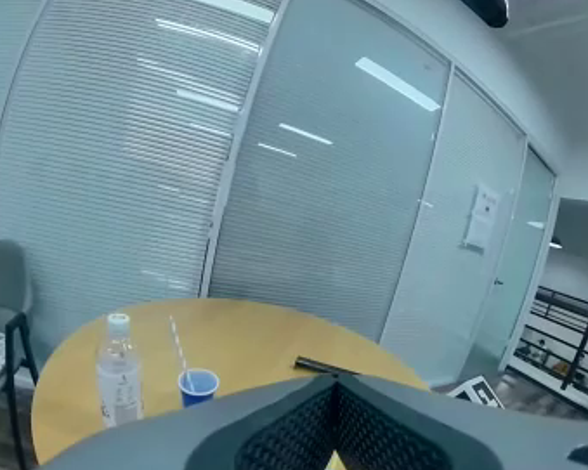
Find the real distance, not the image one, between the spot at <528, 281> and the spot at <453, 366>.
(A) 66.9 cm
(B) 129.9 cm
(B)
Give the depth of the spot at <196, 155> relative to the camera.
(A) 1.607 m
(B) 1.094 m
(B)
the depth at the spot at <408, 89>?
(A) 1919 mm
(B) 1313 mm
(B)
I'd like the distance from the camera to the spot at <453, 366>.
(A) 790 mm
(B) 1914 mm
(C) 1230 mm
(B)
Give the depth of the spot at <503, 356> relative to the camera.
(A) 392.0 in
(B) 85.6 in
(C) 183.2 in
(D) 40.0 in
(B)
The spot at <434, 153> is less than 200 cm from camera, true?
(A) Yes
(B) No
(A)
